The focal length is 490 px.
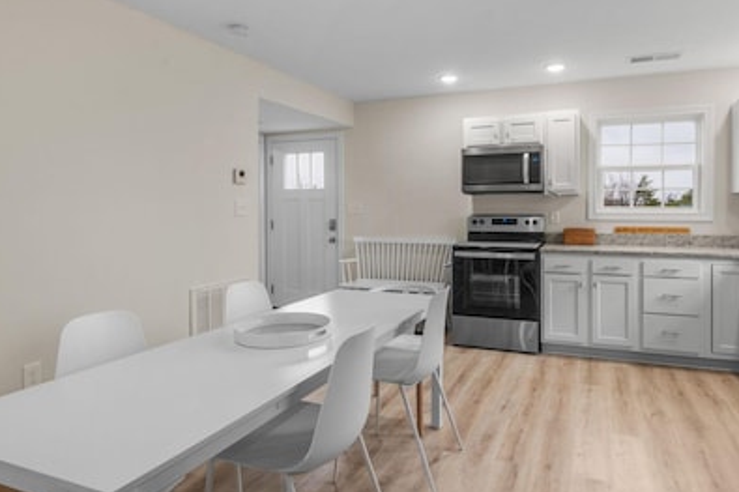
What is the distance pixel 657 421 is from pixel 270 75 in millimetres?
3647

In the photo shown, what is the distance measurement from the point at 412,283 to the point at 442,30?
239cm

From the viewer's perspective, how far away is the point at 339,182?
539cm

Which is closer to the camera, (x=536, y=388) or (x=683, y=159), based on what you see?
(x=536, y=388)

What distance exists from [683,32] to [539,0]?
1178 mm

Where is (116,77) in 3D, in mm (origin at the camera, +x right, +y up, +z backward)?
(-1382, 945, -2809)

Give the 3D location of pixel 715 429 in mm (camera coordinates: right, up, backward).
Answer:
(1925, -1010, -2623)

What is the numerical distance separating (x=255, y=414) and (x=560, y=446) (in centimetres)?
184

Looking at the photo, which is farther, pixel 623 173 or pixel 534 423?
pixel 623 173

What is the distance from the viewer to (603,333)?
379 cm

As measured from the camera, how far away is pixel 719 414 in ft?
9.17

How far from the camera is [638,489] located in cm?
213

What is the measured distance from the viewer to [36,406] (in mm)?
1420

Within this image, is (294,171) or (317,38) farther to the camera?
(294,171)

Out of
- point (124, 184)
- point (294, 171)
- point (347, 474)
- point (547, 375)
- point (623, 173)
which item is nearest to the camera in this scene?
point (347, 474)

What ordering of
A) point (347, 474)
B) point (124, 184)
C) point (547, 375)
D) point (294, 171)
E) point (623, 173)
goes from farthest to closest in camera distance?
point (294, 171), point (623, 173), point (547, 375), point (124, 184), point (347, 474)

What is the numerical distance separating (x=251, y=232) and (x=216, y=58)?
1277 mm

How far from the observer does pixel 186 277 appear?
3.32 meters

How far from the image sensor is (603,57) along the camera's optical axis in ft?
11.4

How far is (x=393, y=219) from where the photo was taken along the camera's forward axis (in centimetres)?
513

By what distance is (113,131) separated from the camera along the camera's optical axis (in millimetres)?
2800

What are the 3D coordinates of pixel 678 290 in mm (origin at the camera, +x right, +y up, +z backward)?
(2324, -332, -3507)

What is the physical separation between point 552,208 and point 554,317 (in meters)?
1.06
